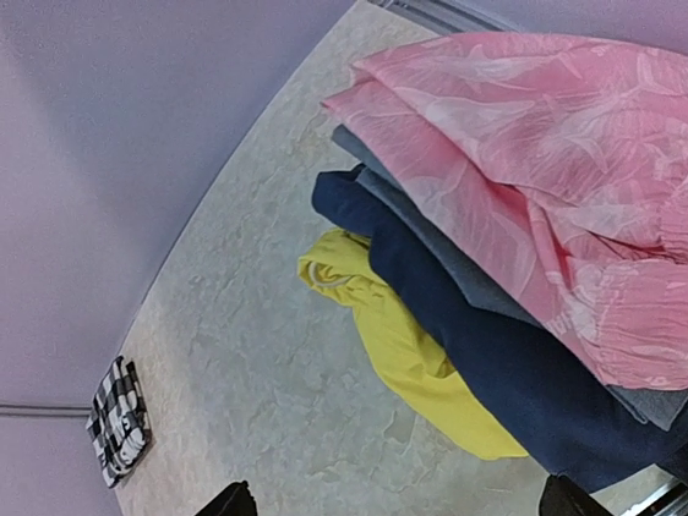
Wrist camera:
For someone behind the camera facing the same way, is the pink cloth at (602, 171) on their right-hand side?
yes

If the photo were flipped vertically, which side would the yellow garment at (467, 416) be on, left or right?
right

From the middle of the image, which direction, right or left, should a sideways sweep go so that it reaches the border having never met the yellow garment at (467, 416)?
left

